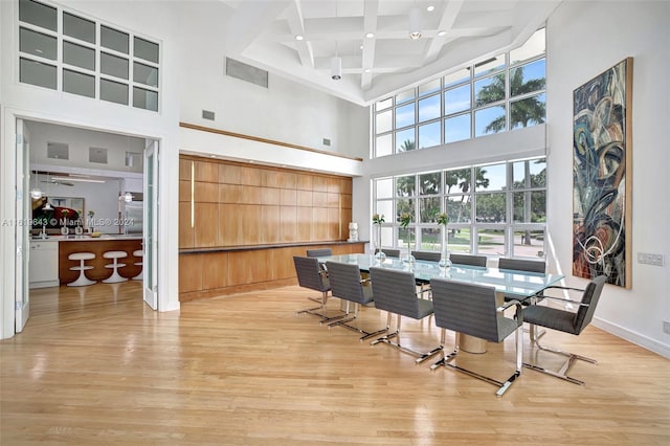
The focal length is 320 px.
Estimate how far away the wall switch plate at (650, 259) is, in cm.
360.7
